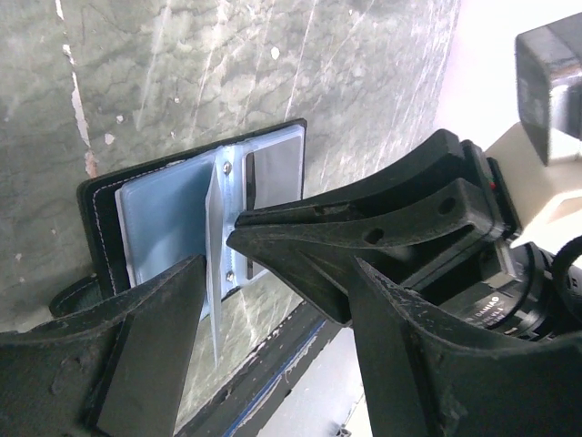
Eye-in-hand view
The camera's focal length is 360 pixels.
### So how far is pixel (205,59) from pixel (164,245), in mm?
88 millimeters

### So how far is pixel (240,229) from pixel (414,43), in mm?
343 millimeters

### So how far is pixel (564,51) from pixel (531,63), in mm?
10 millimeters

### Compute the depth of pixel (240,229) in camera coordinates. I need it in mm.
189 millimeters

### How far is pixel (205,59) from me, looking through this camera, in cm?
16.3 centimeters

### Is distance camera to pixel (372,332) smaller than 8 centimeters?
no

